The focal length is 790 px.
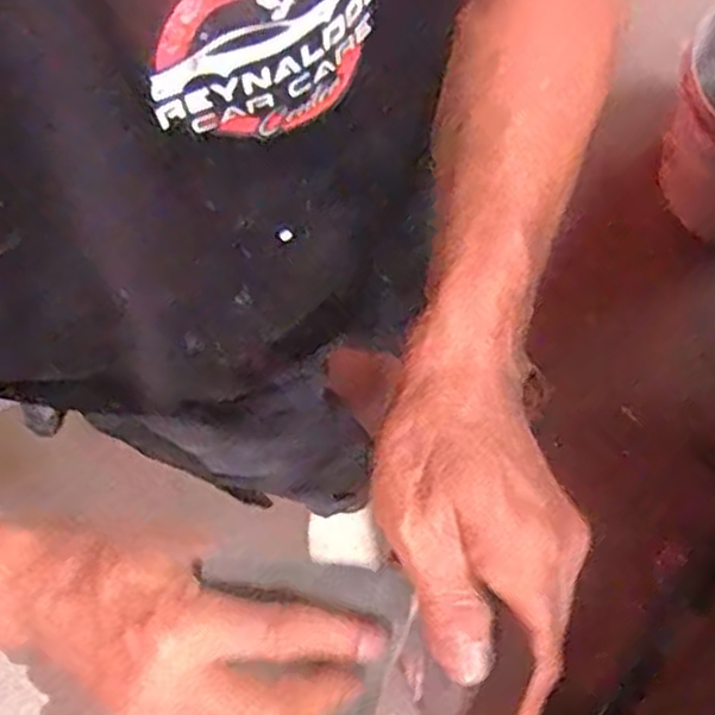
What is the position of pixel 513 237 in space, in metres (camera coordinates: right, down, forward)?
(0.064, -0.047, 0.318)

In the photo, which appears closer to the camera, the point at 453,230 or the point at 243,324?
the point at 453,230

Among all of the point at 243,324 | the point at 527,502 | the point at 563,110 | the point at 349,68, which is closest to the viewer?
the point at 527,502

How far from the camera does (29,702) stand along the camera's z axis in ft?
4.33

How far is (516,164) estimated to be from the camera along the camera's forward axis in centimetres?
33.2

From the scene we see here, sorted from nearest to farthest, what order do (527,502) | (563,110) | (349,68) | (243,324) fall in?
(527,502) < (349,68) < (563,110) < (243,324)

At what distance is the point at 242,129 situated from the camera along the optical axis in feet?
1.01

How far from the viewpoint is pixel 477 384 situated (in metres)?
0.30

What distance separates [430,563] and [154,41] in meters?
0.18

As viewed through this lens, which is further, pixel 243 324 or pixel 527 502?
pixel 243 324

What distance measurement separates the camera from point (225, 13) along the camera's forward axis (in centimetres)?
26.0

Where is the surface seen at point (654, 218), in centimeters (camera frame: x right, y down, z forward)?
(53.9, -24.9, 140.1)

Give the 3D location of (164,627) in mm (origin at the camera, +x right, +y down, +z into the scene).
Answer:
(-72, 105, 312)

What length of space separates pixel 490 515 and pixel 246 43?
0.17m

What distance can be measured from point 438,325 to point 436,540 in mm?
86

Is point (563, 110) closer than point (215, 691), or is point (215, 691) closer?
point (215, 691)

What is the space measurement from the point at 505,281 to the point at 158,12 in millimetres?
142

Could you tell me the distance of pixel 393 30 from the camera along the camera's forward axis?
1.083 ft

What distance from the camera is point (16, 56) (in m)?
0.25

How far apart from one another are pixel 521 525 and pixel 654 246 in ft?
4.12

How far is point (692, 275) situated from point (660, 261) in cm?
6.2

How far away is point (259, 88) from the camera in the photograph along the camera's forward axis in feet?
0.96

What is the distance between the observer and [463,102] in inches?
13.64
